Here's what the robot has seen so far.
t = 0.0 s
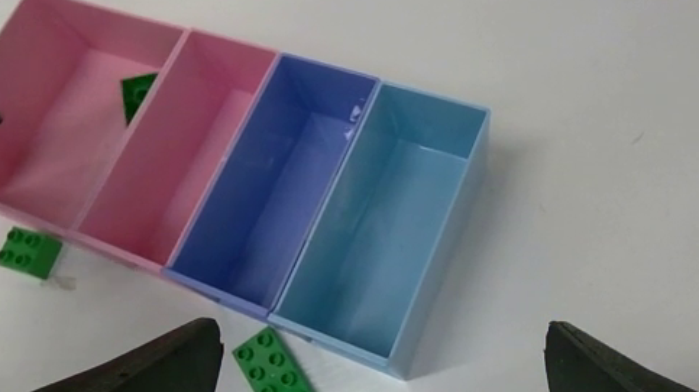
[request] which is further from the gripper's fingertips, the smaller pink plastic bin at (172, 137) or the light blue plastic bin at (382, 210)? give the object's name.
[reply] smaller pink plastic bin
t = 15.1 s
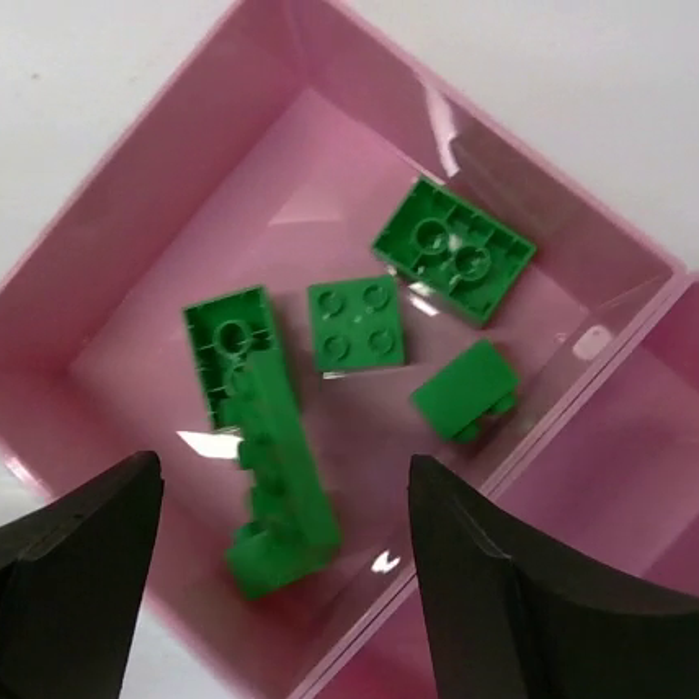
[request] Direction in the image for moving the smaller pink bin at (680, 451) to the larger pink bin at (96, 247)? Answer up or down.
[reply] up
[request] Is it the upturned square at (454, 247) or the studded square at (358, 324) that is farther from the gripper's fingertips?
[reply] upturned square
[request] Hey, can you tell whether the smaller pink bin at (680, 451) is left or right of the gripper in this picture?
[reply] right
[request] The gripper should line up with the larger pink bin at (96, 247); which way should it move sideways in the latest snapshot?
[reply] left
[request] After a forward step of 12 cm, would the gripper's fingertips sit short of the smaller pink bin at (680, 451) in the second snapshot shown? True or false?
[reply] False.
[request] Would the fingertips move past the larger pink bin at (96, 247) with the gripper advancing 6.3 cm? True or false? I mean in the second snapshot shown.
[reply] False.
